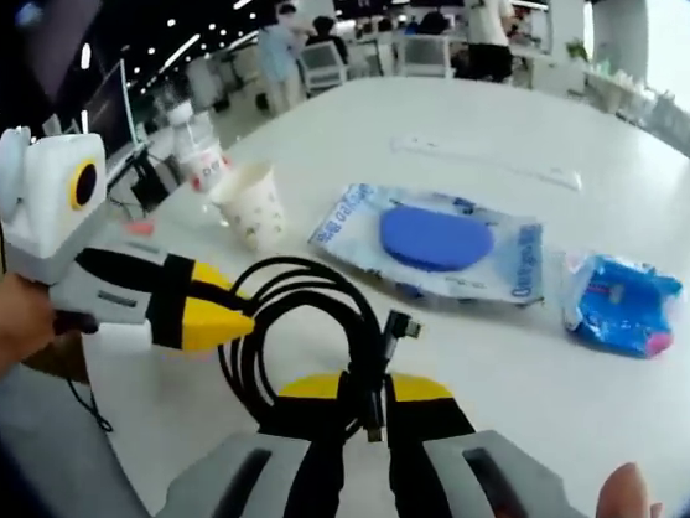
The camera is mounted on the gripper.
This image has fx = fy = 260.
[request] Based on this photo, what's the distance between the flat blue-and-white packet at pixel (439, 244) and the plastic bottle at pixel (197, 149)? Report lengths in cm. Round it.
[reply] Just about 29 centimetres.
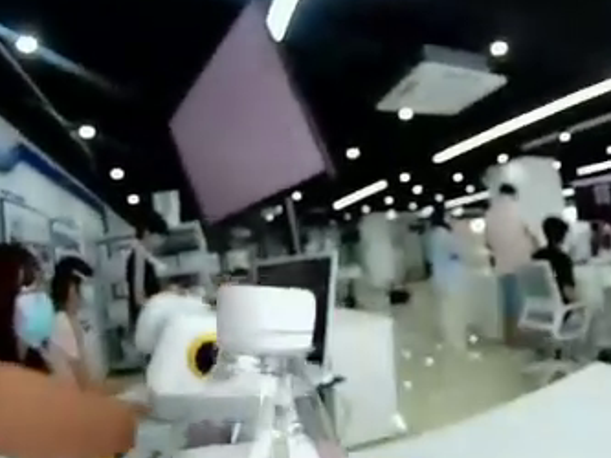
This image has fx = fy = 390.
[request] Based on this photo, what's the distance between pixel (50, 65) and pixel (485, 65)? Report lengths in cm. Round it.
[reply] Just about 341 centimetres.
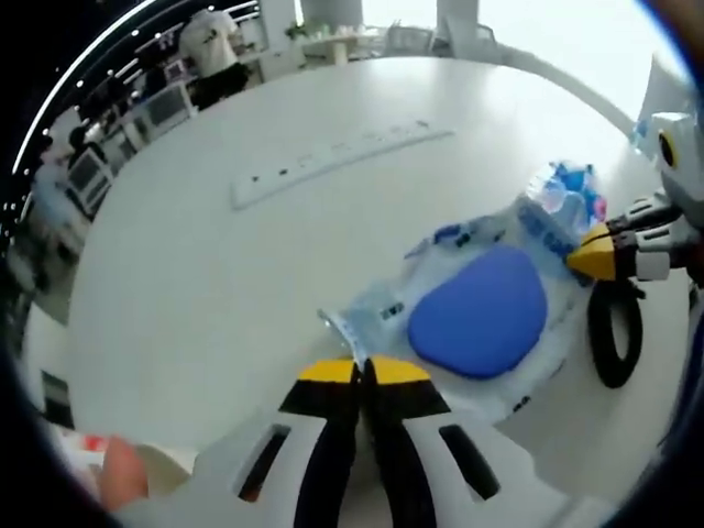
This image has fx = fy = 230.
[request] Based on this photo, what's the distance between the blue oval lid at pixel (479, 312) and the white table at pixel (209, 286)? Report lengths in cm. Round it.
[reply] Just about 20 centimetres.
